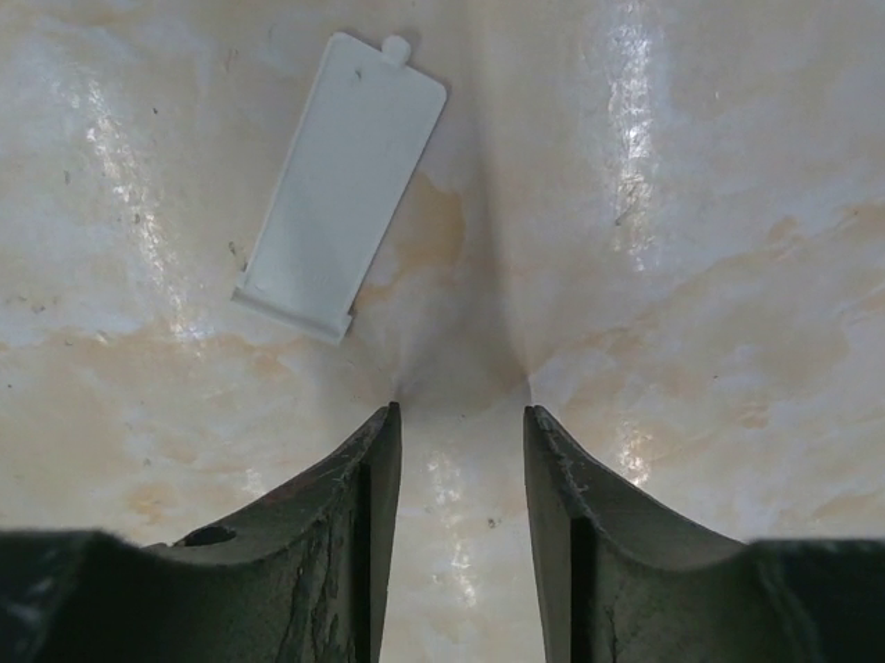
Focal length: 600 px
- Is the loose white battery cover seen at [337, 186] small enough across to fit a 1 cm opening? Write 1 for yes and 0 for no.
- 0
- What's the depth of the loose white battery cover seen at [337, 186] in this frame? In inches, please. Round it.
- 5 in
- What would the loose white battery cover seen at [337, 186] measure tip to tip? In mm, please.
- 65 mm
